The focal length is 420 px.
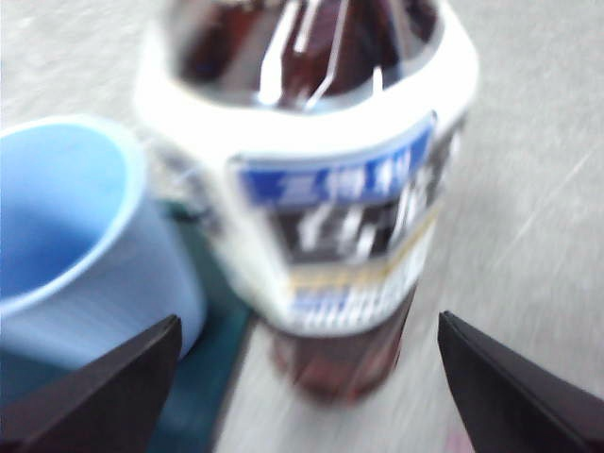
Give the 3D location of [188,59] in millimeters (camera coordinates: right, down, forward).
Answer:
(-18, -25, 64)

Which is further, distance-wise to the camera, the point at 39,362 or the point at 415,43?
the point at 39,362

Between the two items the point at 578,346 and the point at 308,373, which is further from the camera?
the point at 578,346

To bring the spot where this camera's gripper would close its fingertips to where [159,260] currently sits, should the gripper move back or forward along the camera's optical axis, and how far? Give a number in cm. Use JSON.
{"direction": "forward", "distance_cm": 3.3}

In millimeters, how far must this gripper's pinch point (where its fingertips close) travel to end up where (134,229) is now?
64

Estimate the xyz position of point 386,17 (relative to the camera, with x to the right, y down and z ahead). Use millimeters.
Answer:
(11, -30, 61)

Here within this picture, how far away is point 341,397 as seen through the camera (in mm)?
191

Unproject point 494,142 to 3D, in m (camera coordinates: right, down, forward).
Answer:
(0.121, -0.055, 0.281)

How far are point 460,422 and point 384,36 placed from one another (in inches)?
7.20

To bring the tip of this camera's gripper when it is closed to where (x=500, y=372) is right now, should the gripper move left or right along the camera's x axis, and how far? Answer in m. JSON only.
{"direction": "right", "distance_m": 0.038}

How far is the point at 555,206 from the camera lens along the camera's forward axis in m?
0.250

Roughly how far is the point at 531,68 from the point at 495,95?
0.141 feet

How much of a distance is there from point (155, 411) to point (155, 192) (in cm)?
19.9

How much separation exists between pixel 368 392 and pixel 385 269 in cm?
12.2

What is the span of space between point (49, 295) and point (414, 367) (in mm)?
158

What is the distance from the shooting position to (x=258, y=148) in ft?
0.208

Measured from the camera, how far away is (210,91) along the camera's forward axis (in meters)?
0.063

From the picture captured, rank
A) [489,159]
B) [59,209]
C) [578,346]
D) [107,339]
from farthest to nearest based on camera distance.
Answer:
[489,159] > [578,346] > [59,209] > [107,339]

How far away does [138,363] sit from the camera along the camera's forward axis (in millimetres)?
96

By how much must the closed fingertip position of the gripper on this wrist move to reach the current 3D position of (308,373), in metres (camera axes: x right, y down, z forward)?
(-0.002, 0.030, 0.047)

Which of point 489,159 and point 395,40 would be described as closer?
point 395,40

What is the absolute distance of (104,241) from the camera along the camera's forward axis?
12.4 centimetres

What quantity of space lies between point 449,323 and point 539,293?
0.136m

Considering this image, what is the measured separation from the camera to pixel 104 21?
404 millimetres

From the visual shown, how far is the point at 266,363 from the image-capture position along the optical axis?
8.40 inches

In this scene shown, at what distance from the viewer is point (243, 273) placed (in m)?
0.110

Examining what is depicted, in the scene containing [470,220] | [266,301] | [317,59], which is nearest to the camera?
[317,59]
